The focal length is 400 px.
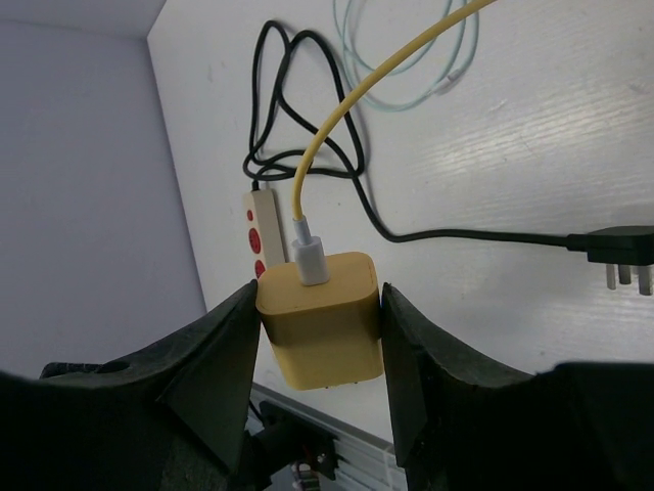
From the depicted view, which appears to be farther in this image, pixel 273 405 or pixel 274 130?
pixel 273 405

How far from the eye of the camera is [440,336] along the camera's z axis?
0.095 meters

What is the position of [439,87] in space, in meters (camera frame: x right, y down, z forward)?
(0.085, -0.126, 0.323)

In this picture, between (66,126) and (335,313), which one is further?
(66,126)

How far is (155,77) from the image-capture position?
0.817 metres

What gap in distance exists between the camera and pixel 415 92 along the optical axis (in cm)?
34.2

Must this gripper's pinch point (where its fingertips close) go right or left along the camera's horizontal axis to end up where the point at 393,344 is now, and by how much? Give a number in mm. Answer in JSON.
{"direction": "right", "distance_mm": 21}

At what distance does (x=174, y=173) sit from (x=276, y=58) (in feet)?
1.473

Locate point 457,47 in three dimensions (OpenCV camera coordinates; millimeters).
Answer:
(93, -150, 305)

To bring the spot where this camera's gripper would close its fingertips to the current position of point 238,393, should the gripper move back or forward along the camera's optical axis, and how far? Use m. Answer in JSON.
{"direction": "back", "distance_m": 0.039}

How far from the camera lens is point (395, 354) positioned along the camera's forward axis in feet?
0.341

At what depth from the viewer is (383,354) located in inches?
5.33

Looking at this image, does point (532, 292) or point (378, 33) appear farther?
point (378, 33)

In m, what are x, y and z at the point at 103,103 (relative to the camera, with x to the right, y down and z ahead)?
(-0.445, -0.268, 0.763)

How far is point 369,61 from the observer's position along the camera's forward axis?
1.227 feet

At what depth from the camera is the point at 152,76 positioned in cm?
82.2

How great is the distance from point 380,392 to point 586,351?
239 mm

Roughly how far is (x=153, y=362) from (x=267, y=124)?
0.479 meters

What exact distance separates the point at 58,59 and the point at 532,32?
0.808 metres

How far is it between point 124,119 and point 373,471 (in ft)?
2.488

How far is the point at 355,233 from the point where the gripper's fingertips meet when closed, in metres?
0.291

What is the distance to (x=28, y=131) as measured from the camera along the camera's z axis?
27.07 inches

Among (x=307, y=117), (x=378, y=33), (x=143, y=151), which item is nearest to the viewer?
(x=378, y=33)

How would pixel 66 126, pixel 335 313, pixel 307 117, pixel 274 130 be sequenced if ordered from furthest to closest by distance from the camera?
1. pixel 66 126
2. pixel 274 130
3. pixel 307 117
4. pixel 335 313

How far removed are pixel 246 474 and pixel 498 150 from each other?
0.500 metres

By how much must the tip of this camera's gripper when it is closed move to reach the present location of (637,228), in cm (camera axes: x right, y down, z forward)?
(17.9, -2.7, 7.9)

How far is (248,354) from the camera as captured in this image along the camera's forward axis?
0.123 m
